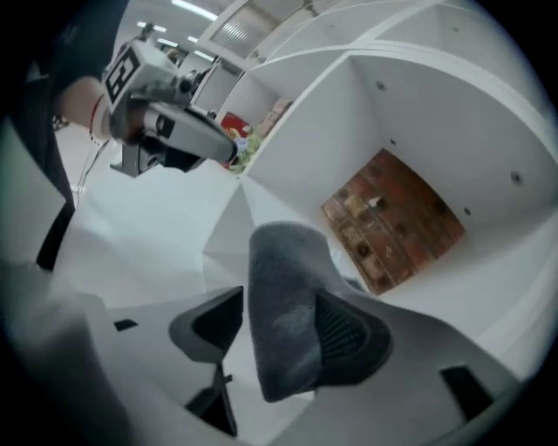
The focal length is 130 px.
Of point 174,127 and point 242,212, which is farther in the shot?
point 242,212

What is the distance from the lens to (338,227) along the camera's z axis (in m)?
0.388

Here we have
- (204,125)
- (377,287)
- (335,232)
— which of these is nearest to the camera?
(204,125)

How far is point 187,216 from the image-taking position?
349mm

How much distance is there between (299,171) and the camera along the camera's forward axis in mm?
222

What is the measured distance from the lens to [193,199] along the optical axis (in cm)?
40.5

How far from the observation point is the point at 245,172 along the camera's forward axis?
7.61 inches

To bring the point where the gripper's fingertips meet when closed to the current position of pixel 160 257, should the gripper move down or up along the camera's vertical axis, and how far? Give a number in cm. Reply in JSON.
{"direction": "down", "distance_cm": 2.5}

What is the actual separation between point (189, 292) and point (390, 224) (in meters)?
0.506

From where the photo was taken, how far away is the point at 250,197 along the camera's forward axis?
0.177 meters

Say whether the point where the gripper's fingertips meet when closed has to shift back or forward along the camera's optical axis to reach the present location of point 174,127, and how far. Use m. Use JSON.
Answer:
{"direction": "back", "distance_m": 0.022}

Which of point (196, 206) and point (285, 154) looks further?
point (196, 206)

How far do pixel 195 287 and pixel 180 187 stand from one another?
1.162 feet

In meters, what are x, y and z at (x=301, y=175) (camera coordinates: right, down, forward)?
(0.039, -0.088, 0.233)

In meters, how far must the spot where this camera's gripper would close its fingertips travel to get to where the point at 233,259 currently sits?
0.283

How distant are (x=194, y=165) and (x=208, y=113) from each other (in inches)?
62.81

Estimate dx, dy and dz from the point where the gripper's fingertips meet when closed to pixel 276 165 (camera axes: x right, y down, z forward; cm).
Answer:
(0.2, -14.3, 9.1)

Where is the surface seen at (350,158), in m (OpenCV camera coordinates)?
(0.148, -0.136, 0.239)

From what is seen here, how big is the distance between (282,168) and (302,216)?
95mm

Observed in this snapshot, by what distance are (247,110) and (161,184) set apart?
0.613 m

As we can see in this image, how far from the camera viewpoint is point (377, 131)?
198 mm

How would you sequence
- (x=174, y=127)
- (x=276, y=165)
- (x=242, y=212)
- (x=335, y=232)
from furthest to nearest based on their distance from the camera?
1. (x=335, y=232)
2. (x=242, y=212)
3. (x=276, y=165)
4. (x=174, y=127)

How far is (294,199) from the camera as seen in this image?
27.6 cm

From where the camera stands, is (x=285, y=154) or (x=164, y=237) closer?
(x=285, y=154)

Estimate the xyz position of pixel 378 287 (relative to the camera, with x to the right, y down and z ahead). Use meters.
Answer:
(0.264, 0.172, 0.283)

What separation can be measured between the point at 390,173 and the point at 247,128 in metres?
0.428

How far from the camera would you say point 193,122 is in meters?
0.095
